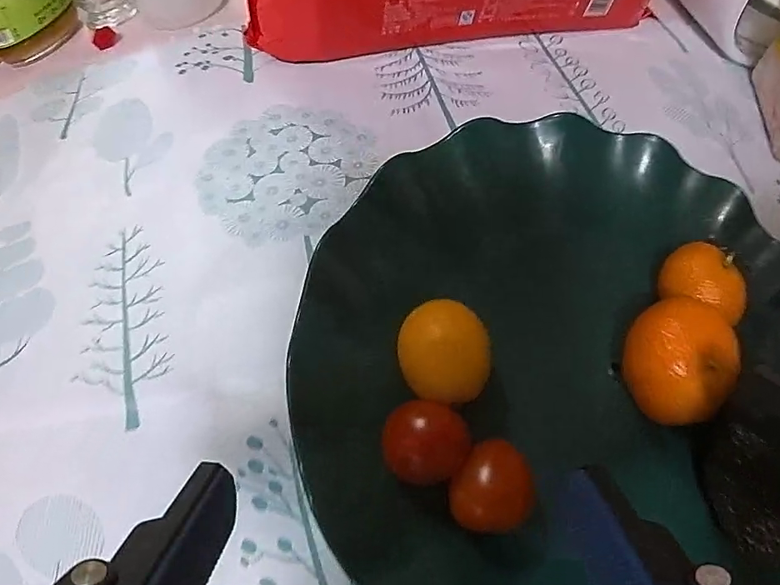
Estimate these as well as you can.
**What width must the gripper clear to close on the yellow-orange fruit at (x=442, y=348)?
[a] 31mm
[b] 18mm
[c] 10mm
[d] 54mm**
[a] 31mm

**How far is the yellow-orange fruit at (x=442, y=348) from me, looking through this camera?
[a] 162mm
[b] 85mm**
[a] 162mm

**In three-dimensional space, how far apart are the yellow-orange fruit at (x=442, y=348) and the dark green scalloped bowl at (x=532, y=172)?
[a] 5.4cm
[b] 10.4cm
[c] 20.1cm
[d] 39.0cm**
[b] 10.4cm

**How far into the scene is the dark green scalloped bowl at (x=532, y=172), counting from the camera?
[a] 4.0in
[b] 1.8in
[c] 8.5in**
[c] 8.5in

